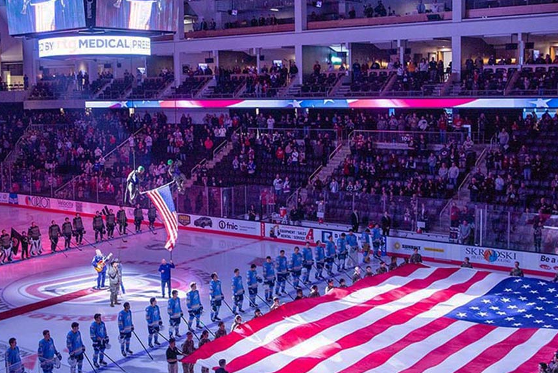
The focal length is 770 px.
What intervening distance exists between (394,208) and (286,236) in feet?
15.1

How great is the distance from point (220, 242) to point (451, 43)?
15.3 metres

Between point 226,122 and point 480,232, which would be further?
point 226,122

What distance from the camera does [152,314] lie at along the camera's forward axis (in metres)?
17.2

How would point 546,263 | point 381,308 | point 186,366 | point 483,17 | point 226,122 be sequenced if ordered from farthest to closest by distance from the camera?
1. point 226,122
2. point 483,17
3. point 546,263
4. point 381,308
5. point 186,366

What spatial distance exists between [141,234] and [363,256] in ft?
36.4

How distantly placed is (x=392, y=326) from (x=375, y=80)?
70.6 feet

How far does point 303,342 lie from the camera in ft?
52.7

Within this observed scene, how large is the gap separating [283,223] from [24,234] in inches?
412

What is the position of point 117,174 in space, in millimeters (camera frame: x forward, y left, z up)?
(37072, 7875, 584)

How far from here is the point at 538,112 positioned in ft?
118

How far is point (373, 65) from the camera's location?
38295mm

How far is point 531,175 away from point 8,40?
3794 centimetres

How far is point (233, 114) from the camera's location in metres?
44.1

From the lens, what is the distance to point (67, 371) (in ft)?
45.9

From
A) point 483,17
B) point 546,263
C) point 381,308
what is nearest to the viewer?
point 381,308

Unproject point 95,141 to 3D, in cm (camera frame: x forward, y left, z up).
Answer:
(4269, 1033, 254)

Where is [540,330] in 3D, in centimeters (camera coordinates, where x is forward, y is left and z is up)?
(1672, -554, -305)

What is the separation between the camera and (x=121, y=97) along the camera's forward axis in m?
46.4

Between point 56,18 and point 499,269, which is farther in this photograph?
point 499,269

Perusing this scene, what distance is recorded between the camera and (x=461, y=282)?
20849 millimetres

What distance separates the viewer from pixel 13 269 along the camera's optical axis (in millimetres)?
26517

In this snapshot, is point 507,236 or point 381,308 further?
point 507,236
